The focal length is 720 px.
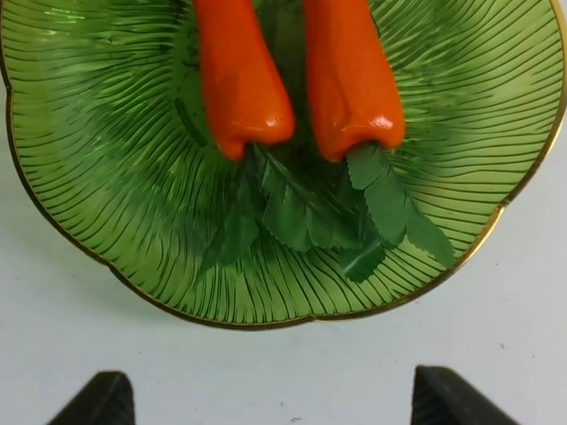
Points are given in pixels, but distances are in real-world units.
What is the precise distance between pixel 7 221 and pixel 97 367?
0.287 ft

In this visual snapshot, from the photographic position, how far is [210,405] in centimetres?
34.8

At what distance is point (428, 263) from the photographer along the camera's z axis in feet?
1.02

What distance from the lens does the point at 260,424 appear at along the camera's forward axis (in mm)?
346

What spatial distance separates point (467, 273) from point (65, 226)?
0.618ft

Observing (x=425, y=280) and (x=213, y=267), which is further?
(x=213, y=267)

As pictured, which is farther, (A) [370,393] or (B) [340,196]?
(A) [370,393]

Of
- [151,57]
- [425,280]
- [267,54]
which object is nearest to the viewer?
[425,280]

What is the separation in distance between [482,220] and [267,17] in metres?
0.15

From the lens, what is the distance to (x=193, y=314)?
312 millimetres

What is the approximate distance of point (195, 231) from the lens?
346 millimetres

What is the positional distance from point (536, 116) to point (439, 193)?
5.2cm

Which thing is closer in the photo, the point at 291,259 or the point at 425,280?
the point at 425,280

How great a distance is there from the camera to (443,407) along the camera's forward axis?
9.8cm

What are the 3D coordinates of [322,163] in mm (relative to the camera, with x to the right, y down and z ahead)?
(18, -23, 338)

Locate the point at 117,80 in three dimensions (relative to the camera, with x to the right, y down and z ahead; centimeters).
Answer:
(-8.2, -6.5, 35.7)

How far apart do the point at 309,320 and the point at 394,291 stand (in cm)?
3.8

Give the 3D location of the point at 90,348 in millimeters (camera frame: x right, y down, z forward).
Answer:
(-96, 68, 354)

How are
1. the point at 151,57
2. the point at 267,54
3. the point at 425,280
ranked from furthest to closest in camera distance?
the point at 151,57 → the point at 267,54 → the point at 425,280

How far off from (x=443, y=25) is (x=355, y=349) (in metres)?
0.16

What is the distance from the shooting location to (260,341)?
350 millimetres

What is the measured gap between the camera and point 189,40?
364 mm

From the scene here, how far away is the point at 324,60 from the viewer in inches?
12.75
